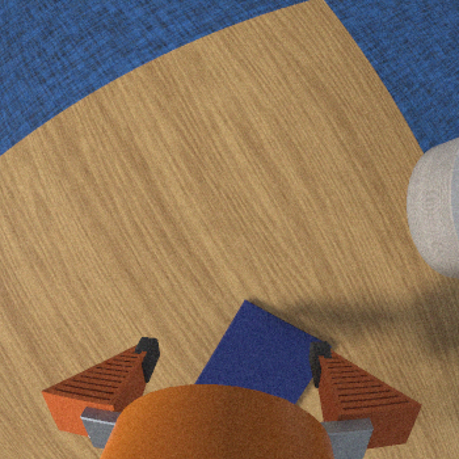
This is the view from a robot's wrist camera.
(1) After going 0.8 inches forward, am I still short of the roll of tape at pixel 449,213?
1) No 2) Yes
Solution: 2
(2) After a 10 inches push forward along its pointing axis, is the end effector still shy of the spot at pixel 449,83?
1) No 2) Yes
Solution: 1
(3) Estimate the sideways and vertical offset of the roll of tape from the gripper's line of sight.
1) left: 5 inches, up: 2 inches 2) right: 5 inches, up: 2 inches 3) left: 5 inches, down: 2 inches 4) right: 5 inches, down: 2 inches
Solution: 2
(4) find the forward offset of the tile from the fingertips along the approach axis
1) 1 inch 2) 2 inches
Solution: 2
